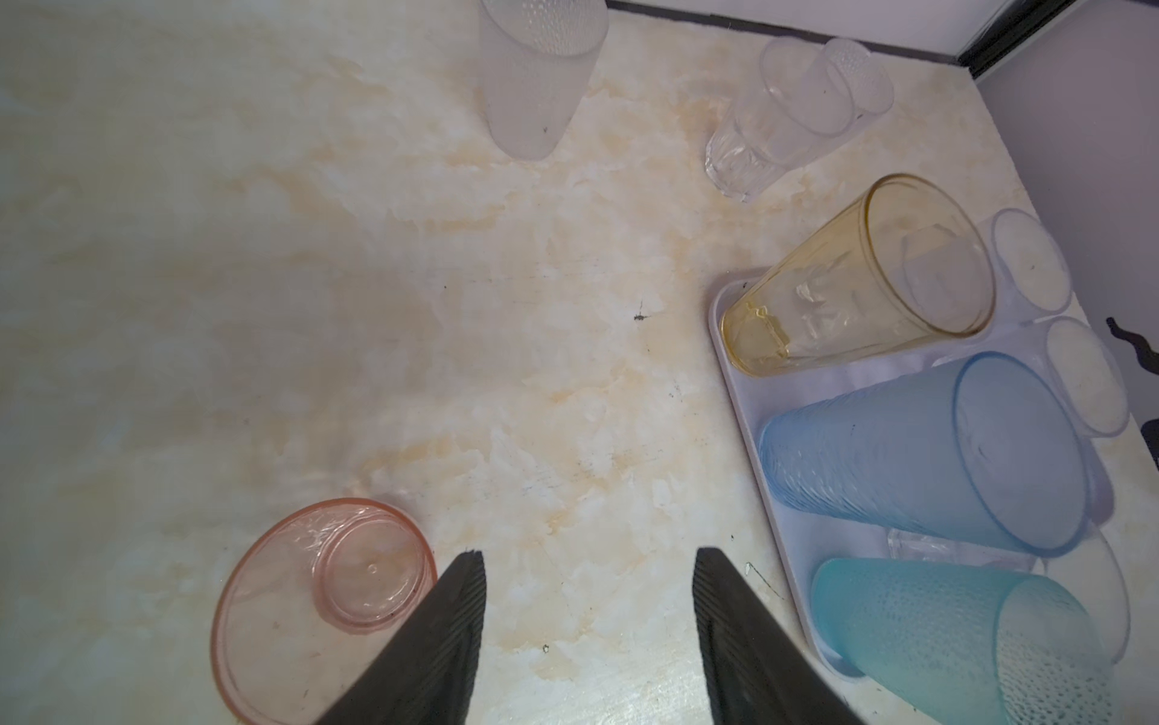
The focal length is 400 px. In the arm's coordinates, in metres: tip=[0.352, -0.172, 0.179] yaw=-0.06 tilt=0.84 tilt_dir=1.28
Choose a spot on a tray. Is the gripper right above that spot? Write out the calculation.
Tray: pixel (815, 537)
Spot straight below the gripper: (514, 530)
Error right in the picture ≈ 0.218 m
Error up in the picture ≈ -0.010 m
Picture right, in the arm's axes = (cos(yaw), sin(yaw)) = (cos(-0.06), sin(-0.06)) = (0.998, -0.060)
Picture up, in the arm's axes = (-sin(yaw), cos(yaw)) = (0.060, 0.998)
Move = error right × picture right + error up × picture up = 0.218 × (0.998, -0.060) + (-0.010) × (0.060, 0.998) = (0.217, -0.023) m
New position = tip + move = (0.352, -0.172) + (0.217, -0.023) = (0.569, -0.195) m
Length of the move = √(0.217² + (-0.023)²) = 0.218 m
Lined up (within 0.02 m)? 0.218 ≥ 0.02, so no
